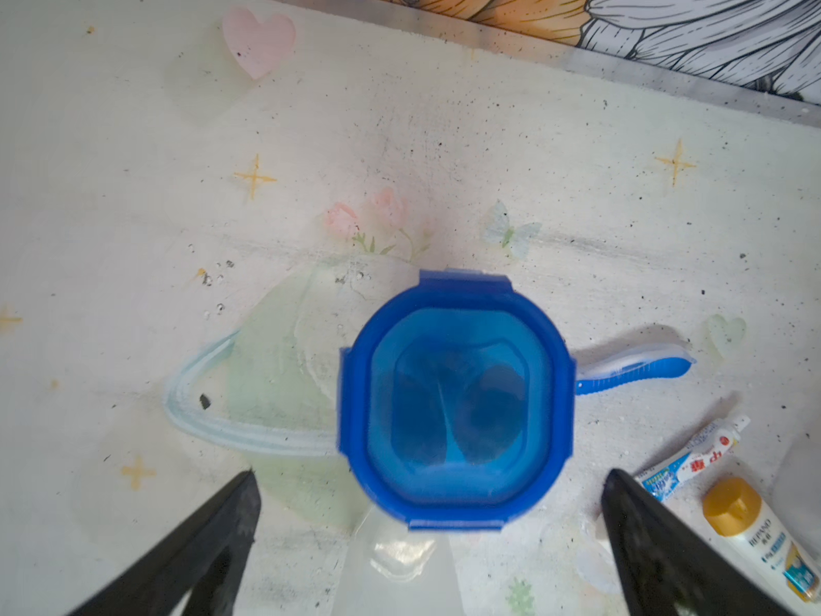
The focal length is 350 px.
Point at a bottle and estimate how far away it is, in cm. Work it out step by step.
Position in the image: (741, 517)
Opposite edges: (755, 569), (792, 537)
Size in the image = √((792 - 755)² + (569 - 537)²) = 49 px
Actual size ≈ 3.7 cm
Depth = focal length × actual size / size in the image = 350 × 3.7 / 49 = 26.4 cm
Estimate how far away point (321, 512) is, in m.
0.263
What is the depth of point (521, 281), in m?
0.276
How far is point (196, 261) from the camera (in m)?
0.256
